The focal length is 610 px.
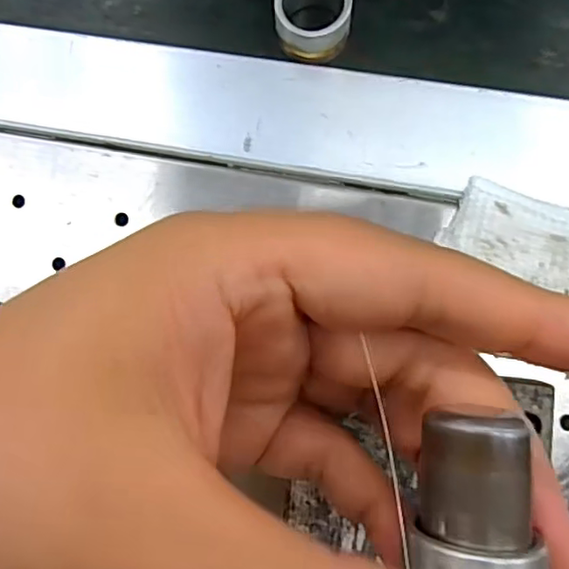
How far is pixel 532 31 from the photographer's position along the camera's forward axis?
0.21 metres

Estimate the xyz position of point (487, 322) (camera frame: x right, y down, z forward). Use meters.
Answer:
(0.037, 0.007, 0.117)

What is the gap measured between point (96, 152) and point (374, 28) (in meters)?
0.11

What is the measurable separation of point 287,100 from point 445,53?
5.7cm

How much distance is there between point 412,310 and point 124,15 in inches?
6.87

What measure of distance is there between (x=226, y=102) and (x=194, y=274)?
0.12 meters

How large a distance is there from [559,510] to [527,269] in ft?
0.30

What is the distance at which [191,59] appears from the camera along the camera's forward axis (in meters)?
0.21

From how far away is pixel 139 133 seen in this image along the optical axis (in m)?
0.21

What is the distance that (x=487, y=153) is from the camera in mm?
206

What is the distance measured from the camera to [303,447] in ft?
0.48

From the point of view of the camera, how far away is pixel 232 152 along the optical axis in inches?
8.30

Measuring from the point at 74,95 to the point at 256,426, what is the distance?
0.14 metres

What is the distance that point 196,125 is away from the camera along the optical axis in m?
0.21

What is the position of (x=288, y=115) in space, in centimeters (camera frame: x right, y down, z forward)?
(0.0, -6.0, 21.1)

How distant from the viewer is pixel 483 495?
113mm

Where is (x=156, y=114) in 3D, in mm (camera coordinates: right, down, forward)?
(-47, -62, 213)

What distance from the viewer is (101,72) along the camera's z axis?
0.21 meters
